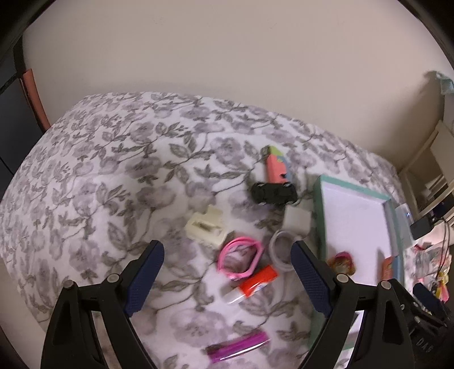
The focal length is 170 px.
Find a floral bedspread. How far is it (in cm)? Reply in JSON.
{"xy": [117, 177], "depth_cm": 28.1}
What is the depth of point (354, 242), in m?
0.246
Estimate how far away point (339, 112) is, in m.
0.377
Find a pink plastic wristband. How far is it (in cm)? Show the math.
Pixel: (241, 241)
Opposite edges: (222, 249), (256, 266)
Span in the image = √((256 − 222)² + (266 − 249)²) = 38 px
Actual span ≈ 4.9 cm
Distance = focal length × actual span / span in the image = 170 × 4.9 / 38 = 21.9 cm
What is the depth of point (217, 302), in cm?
19.4
